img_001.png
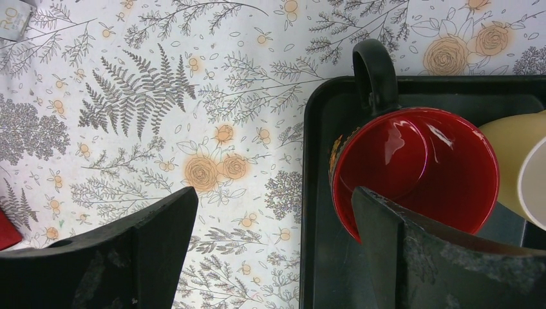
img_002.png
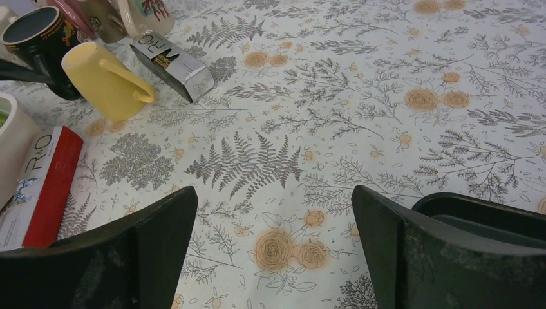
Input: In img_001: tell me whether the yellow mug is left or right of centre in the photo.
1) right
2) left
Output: 1
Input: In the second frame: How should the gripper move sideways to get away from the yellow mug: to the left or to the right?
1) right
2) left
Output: 1
